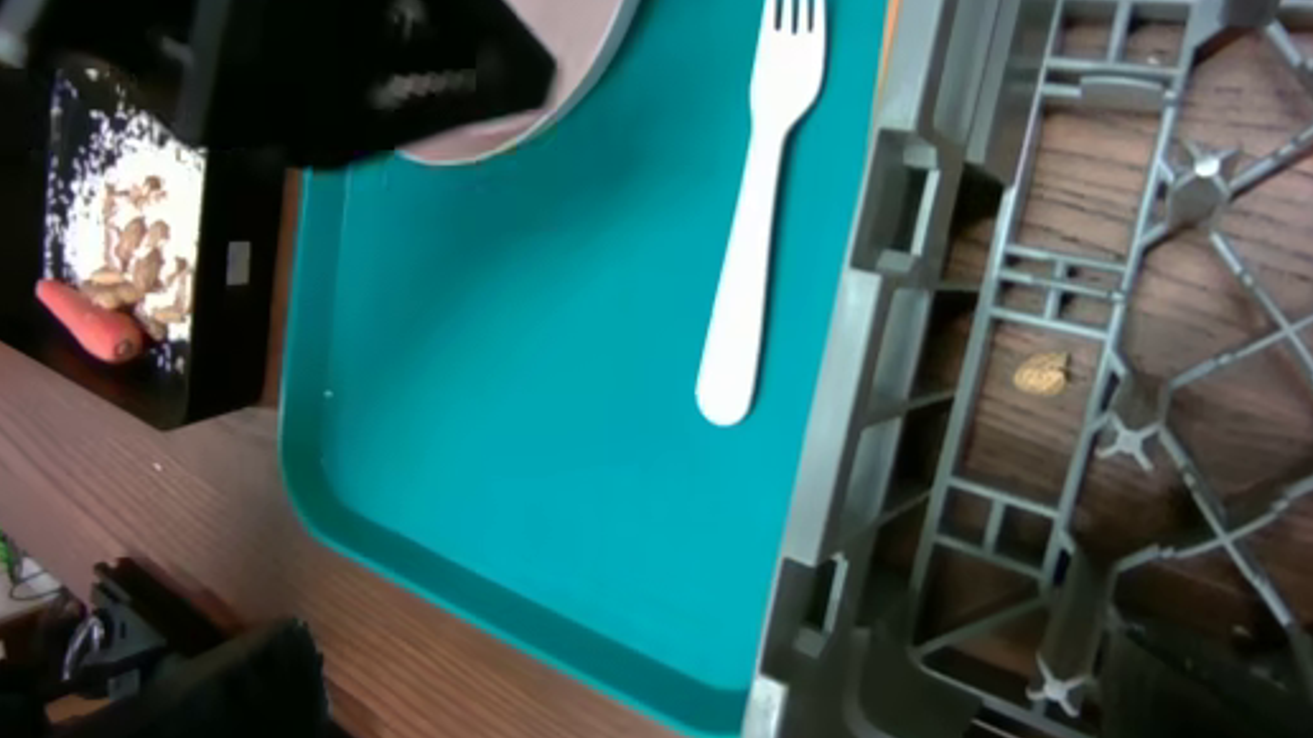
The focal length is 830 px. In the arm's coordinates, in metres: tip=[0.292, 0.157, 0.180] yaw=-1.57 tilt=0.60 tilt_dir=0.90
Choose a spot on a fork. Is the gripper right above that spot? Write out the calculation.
Fork: at (790, 54)
Going straight down, the gripper lands at: (994, 437)
Error right in the picture ≈ -0.068 m
Error up in the picture ≈ 0.124 m
Picture right, in the arm's axes = (cos(yaw), sin(yaw)) = (cos(-1.57), sin(-1.57)) = (0.001, -1.000)
Picture up, in the arm's axes = (-sin(yaw), cos(yaw)) = (1.000, 0.001)
Move = error right * picture right + error up * picture up = -0.068 * (0.001, -1.000) + 0.124 * (1.000, 0.001) = (0.124, 0.068) m
Target = tip + move = (0.292, 0.157) + (0.124, 0.068) = (0.416, 0.225) m
Length of the move = sqrt(0.124^2 + 0.068^2) = 0.141 m
Lined up (within 0.02 m)? 0.141 >= 0.02, so no
